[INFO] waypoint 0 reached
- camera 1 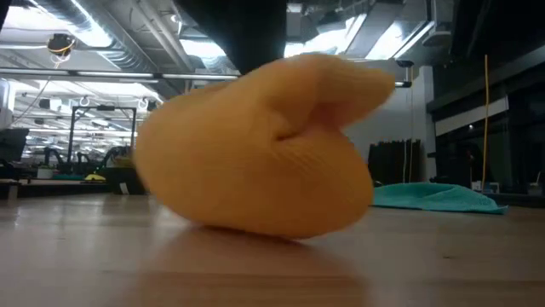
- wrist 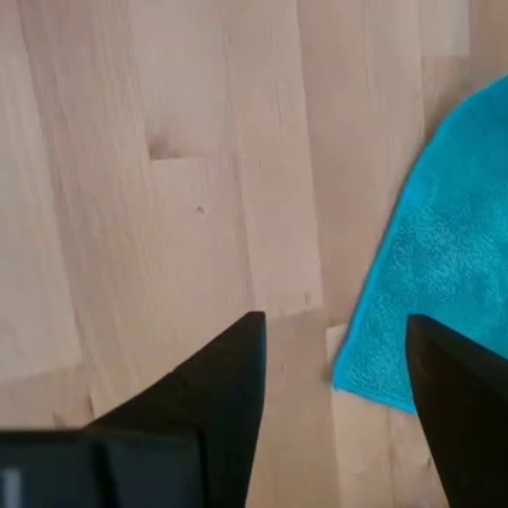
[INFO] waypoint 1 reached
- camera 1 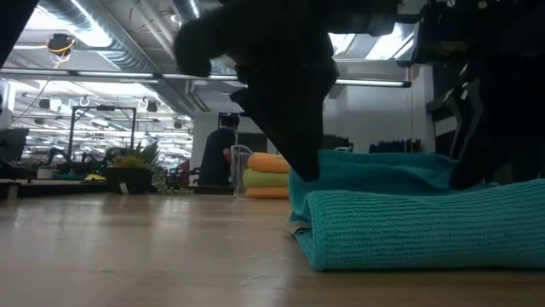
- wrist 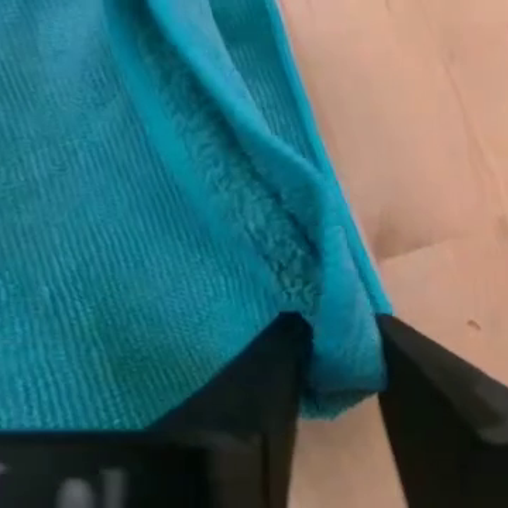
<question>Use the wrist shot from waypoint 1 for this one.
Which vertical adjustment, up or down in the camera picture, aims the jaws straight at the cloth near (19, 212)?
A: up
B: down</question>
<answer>A</answer>
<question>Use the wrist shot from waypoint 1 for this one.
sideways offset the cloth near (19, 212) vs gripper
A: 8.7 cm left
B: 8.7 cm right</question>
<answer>A</answer>
